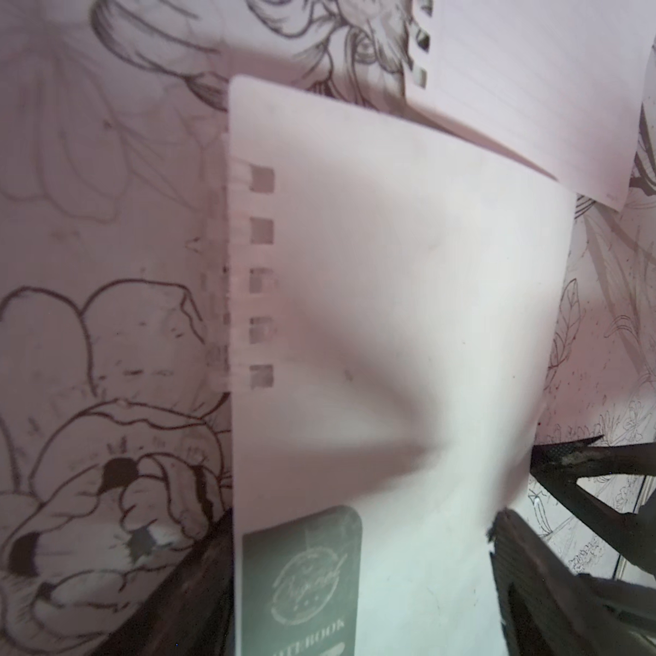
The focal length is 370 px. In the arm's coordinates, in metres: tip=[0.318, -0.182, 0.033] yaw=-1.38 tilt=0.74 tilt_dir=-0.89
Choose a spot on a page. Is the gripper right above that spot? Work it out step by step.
Page: pixel (533, 83)
Spot straight below the gripper: (329, 488)
Offset right in the image ≈ 0.085 m
Offset up in the image ≈ 0.126 m
Image right, in the arm's axes = (cos(yaw), sin(yaw)) = (cos(-1.38), sin(-1.38)) = (0.190, -0.982)
Image up, in the arm's axes = (-sin(yaw), cos(yaw)) = (0.982, 0.190)
Move = offset right × image right + offset up × image up = 0.085 × (0.190, -0.982) + 0.126 × (0.982, 0.190) = (0.140, -0.060) m
Target = tip + move = (0.318, -0.182) + (0.140, -0.060) = (0.458, -0.242) m
Distance to move = √(0.140² + (-0.060)²) = 0.152 m
Lined up (within 0.02 m)? 0.152 ≥ 0.02, so no
